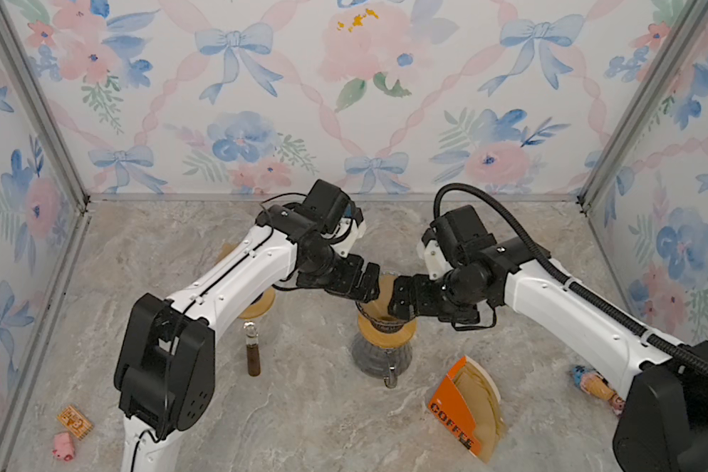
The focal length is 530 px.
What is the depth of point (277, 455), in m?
0.871
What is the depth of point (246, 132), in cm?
115.8
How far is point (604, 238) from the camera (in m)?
1.236
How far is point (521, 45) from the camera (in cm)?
100.6
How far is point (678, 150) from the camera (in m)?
0.995
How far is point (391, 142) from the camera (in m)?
1.182
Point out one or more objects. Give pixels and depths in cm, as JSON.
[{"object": "orange coffee filter pack", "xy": [469, 405], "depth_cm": 86.5}]
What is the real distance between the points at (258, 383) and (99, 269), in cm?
43.4
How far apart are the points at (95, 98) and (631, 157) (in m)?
1.138
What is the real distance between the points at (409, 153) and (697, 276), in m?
0.593
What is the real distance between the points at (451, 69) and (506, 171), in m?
0.321
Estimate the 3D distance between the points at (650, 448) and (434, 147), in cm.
81.9
